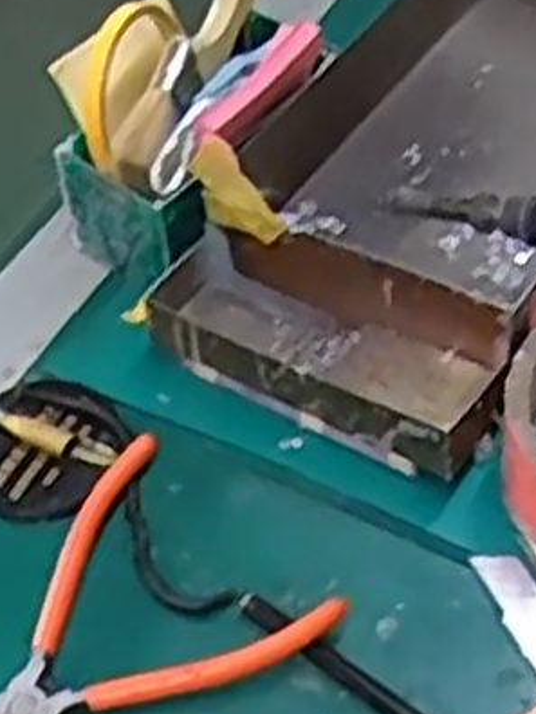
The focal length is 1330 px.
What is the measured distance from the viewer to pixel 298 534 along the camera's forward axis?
0.560m

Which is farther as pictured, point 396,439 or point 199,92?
point 199,92

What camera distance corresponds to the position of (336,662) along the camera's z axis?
0.520 metres

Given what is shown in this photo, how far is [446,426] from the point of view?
0.541 meters

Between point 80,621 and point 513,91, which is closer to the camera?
point 80,621

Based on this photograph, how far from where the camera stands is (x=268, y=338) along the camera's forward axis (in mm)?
630

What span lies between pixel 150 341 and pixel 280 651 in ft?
0.577

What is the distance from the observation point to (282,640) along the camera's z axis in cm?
52.0

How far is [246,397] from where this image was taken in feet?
1.991

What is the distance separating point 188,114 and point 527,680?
0.286m

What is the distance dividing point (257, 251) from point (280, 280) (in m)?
0.017

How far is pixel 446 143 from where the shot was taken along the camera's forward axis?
0.693m

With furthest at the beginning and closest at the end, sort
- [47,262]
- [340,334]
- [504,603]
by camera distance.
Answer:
[47,262], [340,334], [504,603]

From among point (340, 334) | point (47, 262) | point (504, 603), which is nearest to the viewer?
point (504, 603)

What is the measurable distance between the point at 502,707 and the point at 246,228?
236mm

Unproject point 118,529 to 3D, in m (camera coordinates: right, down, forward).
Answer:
(-0.062, 0.072, 0.568)

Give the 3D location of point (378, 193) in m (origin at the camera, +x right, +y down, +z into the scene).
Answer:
(0.056, -0.084, 0.679)

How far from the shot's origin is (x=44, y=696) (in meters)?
0.519

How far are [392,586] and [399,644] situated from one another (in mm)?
24

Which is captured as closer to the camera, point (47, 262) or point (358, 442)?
point (358, 442)

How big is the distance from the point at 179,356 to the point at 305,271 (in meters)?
0.069

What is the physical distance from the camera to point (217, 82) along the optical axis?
2.026 feet

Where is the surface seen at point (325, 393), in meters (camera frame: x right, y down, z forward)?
(0.025, 0.016, 0.570)
